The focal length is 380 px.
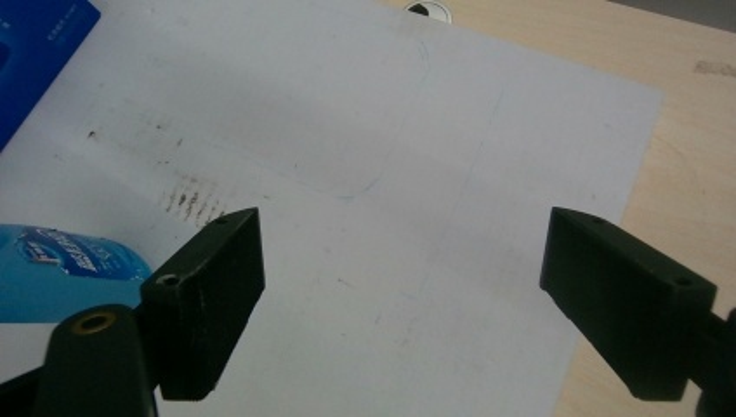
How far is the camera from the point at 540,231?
306 mm

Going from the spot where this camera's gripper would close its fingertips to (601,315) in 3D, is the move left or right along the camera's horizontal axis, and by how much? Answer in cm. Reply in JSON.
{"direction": "right", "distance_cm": 4.2}

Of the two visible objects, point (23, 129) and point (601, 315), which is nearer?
point (601, 315)

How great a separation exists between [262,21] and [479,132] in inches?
10.02

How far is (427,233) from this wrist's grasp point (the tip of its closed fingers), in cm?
21.0

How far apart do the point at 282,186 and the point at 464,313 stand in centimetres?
19.2

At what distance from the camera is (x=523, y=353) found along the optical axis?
0.28 m

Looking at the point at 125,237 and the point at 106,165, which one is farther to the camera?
the point at 106,165

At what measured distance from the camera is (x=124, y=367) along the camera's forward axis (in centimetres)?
5.3

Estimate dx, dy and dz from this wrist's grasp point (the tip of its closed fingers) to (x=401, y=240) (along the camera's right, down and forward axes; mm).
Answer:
(20, 21, 207)

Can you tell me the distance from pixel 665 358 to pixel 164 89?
1.460 ft

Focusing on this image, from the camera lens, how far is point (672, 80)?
0.34m

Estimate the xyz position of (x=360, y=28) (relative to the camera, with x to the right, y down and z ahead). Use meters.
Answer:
(-0.007, -0.180, 0.379)

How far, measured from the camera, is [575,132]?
1.063 ft

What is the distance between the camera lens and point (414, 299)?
30.6 cm

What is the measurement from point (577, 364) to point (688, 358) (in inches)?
10.06

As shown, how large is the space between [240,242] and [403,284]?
0.24 meters

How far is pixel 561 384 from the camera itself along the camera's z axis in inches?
10.88

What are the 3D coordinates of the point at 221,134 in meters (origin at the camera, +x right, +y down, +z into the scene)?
(-0.143, -0.072, 0.368)

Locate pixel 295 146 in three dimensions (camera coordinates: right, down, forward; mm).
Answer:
(-67, -57, 354)

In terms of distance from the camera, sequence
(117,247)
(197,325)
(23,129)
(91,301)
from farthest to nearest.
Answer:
(23,129), (117,247), (91,301), (197,325)

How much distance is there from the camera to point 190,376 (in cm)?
7.0

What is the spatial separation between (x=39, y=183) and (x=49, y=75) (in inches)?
4.79

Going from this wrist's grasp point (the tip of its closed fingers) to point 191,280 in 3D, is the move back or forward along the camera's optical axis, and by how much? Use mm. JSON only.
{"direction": "back", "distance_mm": 45}

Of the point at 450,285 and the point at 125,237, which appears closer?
the point at 450,285

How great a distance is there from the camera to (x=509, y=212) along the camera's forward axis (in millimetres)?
313

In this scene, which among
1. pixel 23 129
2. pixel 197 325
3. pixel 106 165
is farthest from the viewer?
pixel 23 129
